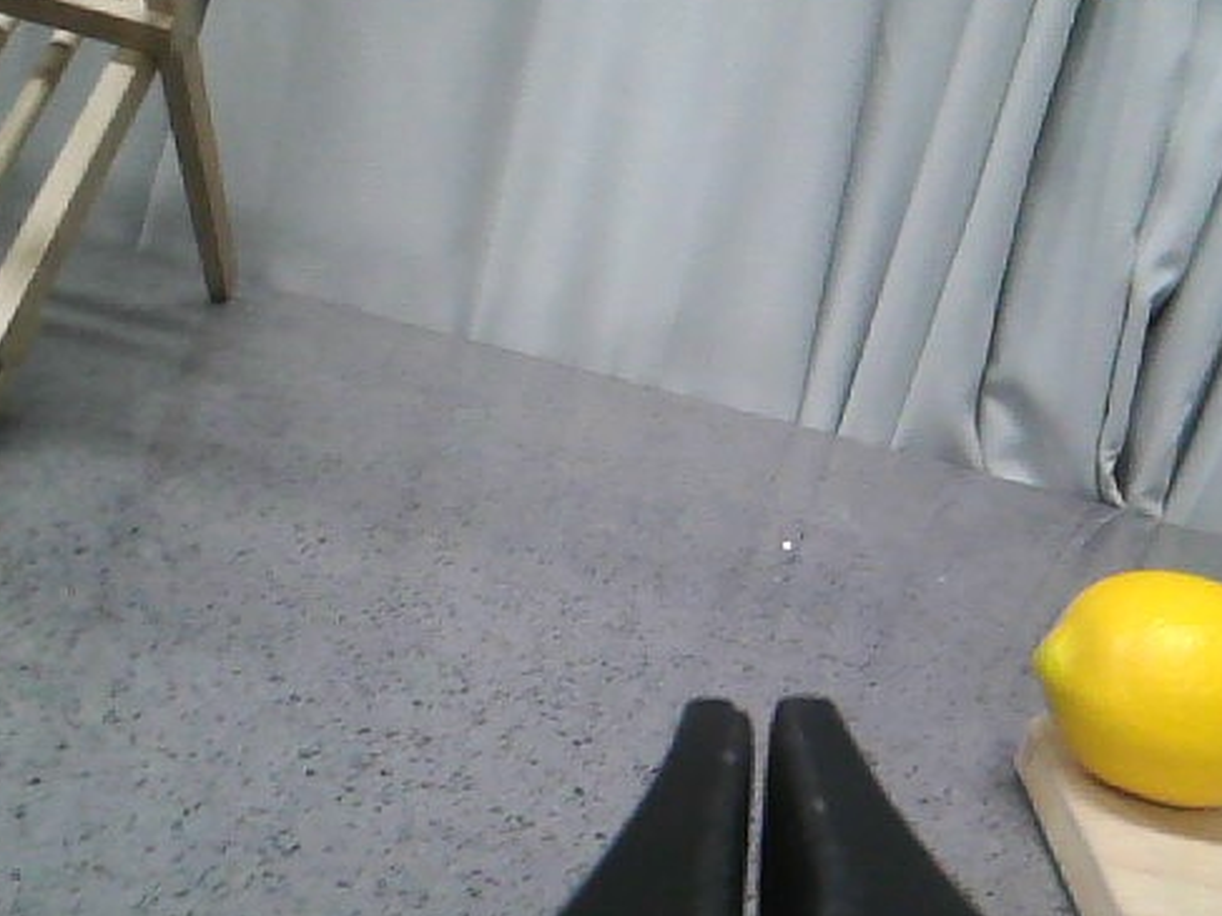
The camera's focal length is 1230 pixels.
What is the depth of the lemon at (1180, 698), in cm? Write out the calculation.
True size ~ 6.3 cm
Endpoints: (1148, 795), (1218, 584)
Size in pixels = sqrt((1218 - 1148)**2 + (795 - 584)**2) = 222 px
Distance from the camera = focal length * true size / size in pixels = 1230 * 6.3 / 222 = 34.9 cm
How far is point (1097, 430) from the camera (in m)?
0.734
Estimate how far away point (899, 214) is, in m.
0.707
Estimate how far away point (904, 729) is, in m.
0.407
